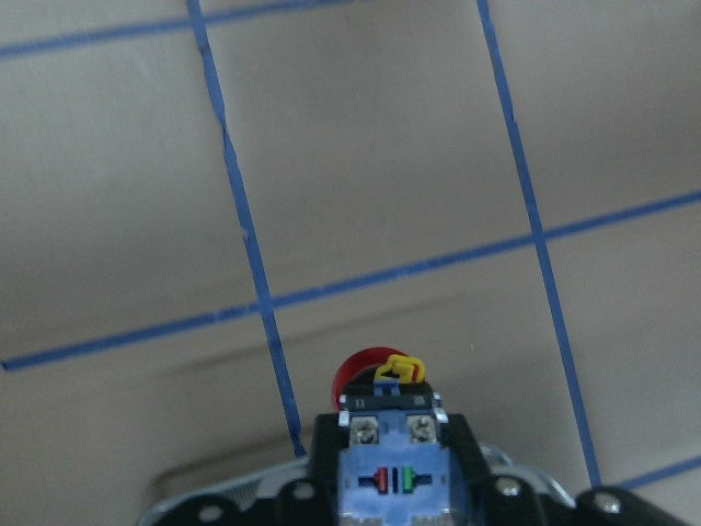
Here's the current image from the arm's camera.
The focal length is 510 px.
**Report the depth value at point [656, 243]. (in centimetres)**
45.8

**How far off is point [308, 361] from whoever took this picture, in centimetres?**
41.1

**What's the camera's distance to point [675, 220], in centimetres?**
46.1

